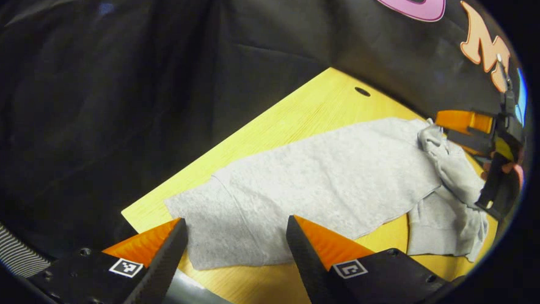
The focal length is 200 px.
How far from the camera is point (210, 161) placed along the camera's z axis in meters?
0.219

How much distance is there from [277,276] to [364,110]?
1.373ft

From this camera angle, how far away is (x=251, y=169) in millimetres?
213

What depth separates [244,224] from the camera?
0.164 meters

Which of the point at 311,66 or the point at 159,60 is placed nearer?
the point at 159,60

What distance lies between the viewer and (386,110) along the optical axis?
0.461 m

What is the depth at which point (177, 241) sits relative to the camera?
11.3 centimetres

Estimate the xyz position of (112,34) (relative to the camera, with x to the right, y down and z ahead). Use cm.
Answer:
(-28.1, -24.7, 20.6)

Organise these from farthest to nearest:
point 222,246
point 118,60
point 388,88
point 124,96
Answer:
1. point 388,88
2. point 124,96
3. point 118,60
4. point 222,246

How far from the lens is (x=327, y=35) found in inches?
20.33

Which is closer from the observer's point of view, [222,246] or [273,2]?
[222,246]

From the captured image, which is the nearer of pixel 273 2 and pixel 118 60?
pixel 118 60

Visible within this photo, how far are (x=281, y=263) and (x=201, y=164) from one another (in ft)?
0.478

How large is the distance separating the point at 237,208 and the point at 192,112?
56.8 cm

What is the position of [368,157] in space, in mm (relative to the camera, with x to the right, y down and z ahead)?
(155, 12, 278)

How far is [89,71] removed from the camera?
0.686 feet

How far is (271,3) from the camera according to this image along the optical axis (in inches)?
17.44

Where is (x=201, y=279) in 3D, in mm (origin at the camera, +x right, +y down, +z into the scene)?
(-50, 121, 122)

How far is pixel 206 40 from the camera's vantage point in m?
0.501

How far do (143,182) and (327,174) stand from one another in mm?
550

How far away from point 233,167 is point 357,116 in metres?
0.302

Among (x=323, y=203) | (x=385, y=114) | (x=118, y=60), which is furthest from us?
(x=385, y=114)

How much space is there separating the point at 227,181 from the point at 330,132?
0.186 meters
